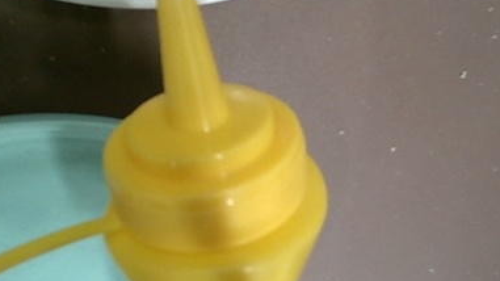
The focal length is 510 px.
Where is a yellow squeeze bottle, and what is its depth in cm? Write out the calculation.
Location: (218, 208)
Edges: (111, 189), (311, 247)
Apparent size = √((311 - 111)² + (247 - 189)²) = 208 px
Physical size ≈ 4.8 cm
Depth = focal length × physical size / apparent size = 510 × 4.8 / 208 = 11.8 cm
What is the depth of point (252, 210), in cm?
11.2
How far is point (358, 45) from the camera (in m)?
0.208
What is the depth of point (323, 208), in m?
0.126
